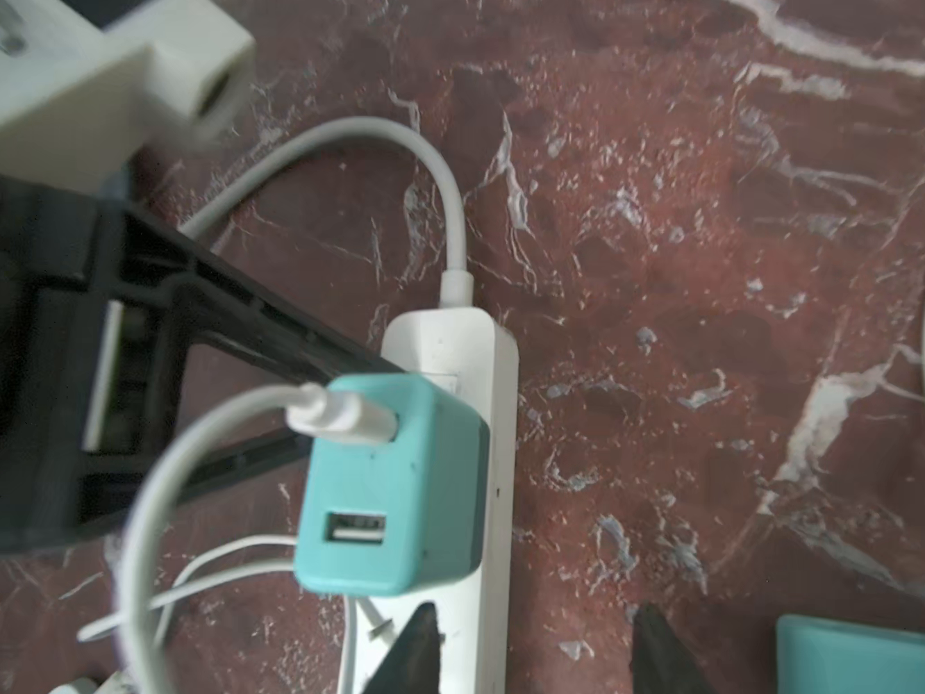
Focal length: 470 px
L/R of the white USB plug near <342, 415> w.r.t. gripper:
left
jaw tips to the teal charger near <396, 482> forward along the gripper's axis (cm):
0.7
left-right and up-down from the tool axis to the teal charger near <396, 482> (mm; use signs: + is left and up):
(26, 28)
